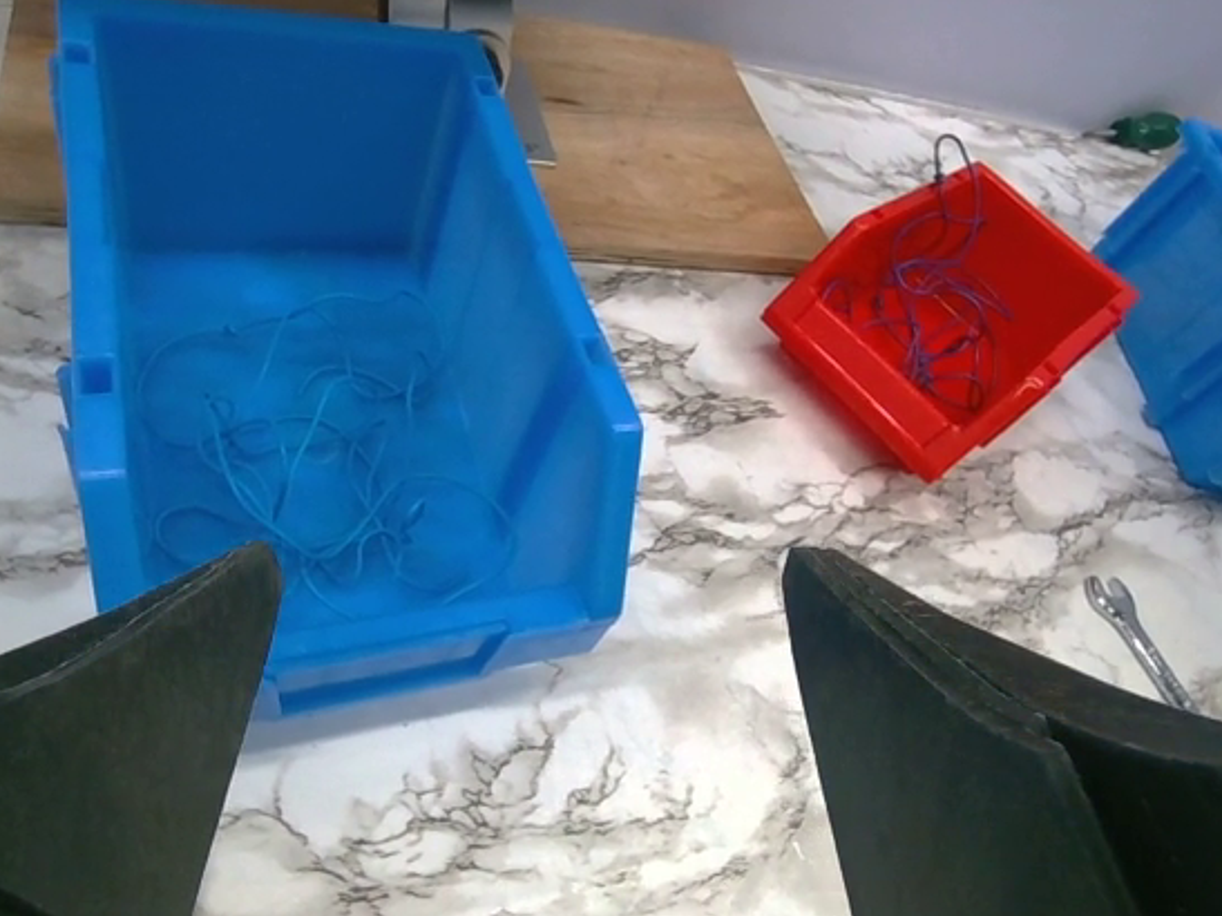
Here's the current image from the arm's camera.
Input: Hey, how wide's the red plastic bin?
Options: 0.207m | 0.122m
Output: 0.122m
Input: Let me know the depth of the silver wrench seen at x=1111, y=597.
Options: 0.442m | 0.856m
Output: 0.442m
